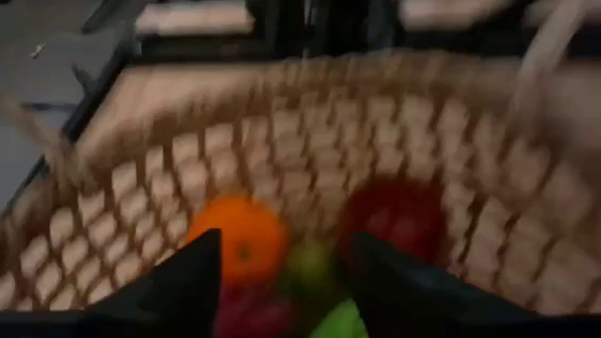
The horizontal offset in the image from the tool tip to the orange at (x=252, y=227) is 14 mm left.
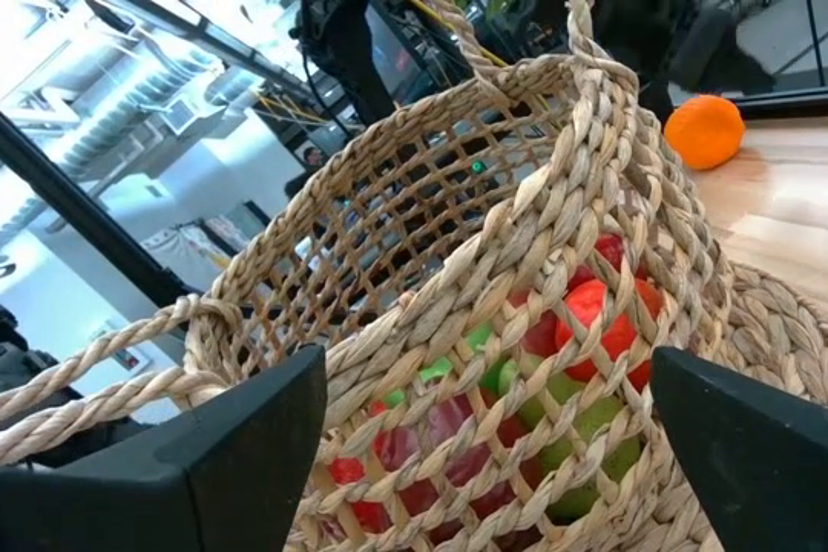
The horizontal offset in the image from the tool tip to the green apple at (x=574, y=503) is 37 mm right.
